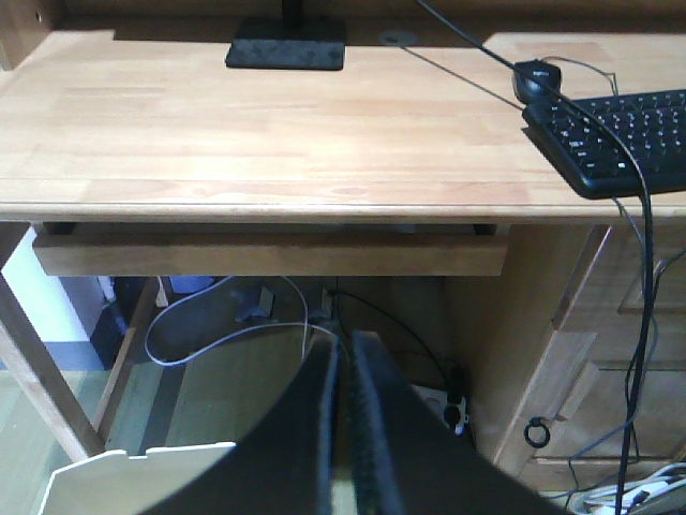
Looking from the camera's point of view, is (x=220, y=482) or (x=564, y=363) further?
(x=564, y=363)

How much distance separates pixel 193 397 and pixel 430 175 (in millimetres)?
897

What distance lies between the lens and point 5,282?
703mm

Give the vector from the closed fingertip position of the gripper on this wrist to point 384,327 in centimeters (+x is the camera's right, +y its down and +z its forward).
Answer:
(10.1, 19.8, 125.1)

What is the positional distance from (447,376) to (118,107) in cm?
93.6

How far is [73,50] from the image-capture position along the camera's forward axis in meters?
0.786

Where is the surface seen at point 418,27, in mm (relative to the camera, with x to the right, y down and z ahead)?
(123, -354, 894)

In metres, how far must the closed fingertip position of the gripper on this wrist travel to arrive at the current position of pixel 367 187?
0.464

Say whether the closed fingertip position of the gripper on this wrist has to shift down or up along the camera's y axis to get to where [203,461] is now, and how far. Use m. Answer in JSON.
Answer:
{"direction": "down", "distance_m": 0.235}

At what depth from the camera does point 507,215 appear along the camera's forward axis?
0.563 m

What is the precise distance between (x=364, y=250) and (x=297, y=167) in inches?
4.72

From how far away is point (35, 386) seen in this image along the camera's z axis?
80.7 cm

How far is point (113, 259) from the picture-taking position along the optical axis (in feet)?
1.958

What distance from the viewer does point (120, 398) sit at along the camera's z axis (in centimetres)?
119.6

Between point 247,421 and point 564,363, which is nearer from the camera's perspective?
point 564,363

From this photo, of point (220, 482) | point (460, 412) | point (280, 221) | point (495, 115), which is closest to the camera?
point (220, 482)

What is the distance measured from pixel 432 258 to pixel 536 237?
0.233 m

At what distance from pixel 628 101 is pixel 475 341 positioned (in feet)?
1.953

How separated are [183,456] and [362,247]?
325 mm

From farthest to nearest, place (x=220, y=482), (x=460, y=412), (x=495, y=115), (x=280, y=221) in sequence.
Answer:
1. (x=460, y=412)
2. (x=495, y=115)
3. (x=280, y=221)
4. (x=220, y=482)

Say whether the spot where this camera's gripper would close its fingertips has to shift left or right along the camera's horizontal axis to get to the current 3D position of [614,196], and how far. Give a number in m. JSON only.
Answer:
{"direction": "right", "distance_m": 0.287}

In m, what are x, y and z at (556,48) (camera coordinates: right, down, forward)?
(0.333, -0.300, 0.846)

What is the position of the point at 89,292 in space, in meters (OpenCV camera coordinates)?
(-0.566, 0.118, 1.186)

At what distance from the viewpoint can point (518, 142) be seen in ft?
2.133

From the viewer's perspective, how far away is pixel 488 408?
1.028 m

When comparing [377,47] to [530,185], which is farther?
[377,47]

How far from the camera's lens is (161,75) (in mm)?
737
